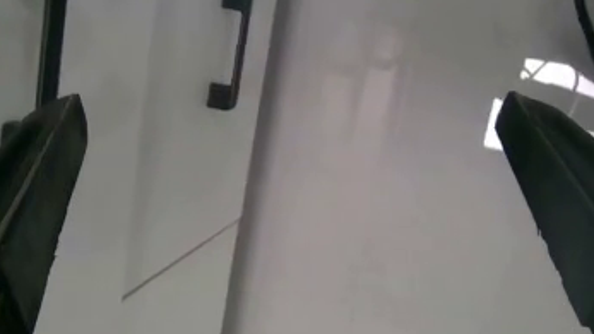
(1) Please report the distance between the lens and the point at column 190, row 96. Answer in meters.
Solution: 0.365
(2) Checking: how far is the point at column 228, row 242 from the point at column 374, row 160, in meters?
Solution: 0.225
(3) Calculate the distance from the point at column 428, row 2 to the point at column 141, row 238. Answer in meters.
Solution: 0.400
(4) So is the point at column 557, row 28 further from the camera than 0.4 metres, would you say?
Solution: Yes
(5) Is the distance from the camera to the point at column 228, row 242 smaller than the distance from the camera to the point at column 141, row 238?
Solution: No
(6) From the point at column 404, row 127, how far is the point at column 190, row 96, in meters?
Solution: 0.314
